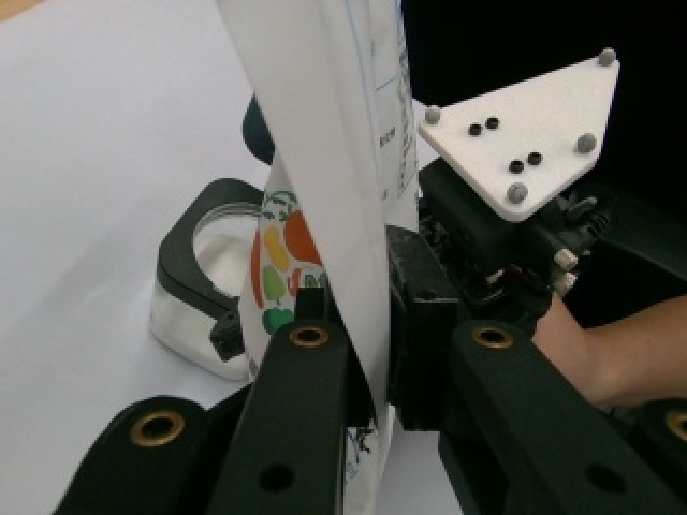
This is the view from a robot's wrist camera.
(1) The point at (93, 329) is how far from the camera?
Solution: About 25.7 cm
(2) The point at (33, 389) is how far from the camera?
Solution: About 23.0 cm
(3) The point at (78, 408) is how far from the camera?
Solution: About 23.3 cm
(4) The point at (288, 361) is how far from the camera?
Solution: About 6.9 cm
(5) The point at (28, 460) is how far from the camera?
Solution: About 21.4 cm
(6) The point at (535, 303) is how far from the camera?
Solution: About 17.7 cm
